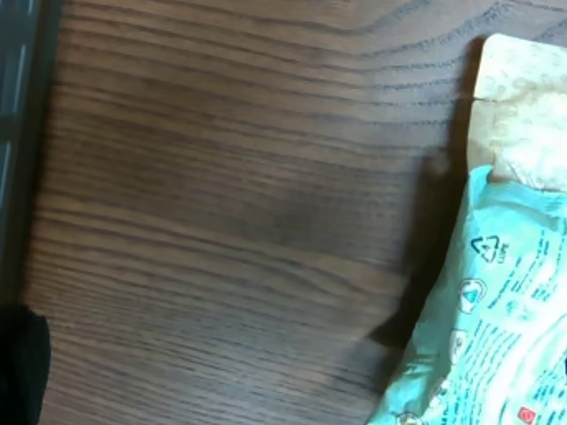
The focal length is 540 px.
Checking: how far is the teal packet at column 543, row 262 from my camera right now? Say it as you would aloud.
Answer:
Eighteen centimetres
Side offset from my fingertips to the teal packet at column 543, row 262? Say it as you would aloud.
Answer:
Right eight centimetres
